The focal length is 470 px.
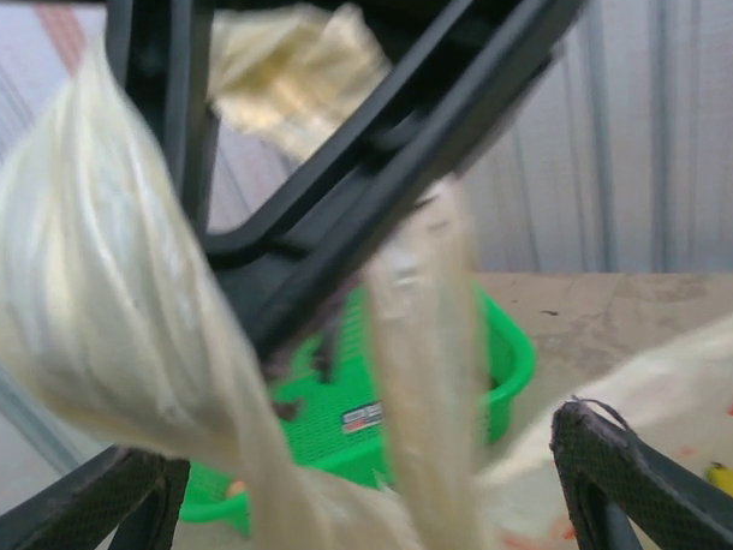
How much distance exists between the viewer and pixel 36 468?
501 millimetres

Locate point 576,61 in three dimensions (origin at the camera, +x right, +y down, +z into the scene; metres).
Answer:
(0.268, -0.272, 0.591)

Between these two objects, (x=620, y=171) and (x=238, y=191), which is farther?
(x=238, y=191)

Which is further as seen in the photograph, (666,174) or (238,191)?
(238,191)

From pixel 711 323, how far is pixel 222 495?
0.57 metres

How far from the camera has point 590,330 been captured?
1.897 ft

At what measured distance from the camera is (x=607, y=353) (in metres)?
0.54

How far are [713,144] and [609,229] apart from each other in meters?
0.17

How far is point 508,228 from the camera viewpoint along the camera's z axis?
0.76 metres

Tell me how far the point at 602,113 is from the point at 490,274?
0.907 feet

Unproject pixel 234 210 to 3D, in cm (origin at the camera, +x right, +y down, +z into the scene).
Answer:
(-20.9, -10.2, 73.9)

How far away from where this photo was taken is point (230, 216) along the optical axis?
732mm

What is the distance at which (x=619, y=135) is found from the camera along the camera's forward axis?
2.017 ft

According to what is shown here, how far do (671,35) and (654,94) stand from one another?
0.07 m

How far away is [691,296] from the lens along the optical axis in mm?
576

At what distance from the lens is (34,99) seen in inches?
19.12

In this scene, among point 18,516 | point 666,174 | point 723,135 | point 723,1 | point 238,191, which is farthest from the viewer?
point 238,191

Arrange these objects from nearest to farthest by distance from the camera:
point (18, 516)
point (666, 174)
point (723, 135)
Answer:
1. point (18, 516)
2. point (723, 135)
3. point (666, 174)

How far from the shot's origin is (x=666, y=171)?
613 mm

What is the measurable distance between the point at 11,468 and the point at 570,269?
0.78 metres

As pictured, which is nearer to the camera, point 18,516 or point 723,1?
point 18,516

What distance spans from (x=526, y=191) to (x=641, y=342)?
28.1 cm

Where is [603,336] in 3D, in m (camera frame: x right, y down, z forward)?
(0.285, 0.074, 0.563)
